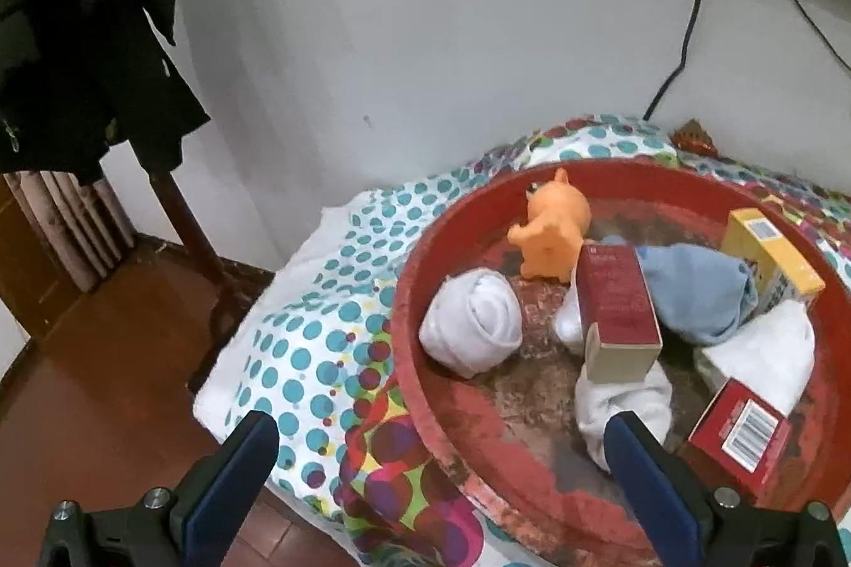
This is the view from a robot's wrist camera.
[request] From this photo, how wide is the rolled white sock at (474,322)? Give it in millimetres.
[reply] My estimate is 56 mm.
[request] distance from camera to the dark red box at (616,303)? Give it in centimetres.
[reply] Depth: 15.5 cm.
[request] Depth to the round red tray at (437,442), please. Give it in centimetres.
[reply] Around 15.2 cm.
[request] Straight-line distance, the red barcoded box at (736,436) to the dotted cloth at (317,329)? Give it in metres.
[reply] ~0.379 m
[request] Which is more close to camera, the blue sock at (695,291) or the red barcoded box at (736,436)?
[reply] The red barcoded box is nearer.
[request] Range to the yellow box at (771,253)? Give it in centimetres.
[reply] Roughly 18.1 cm from the viewpoint.
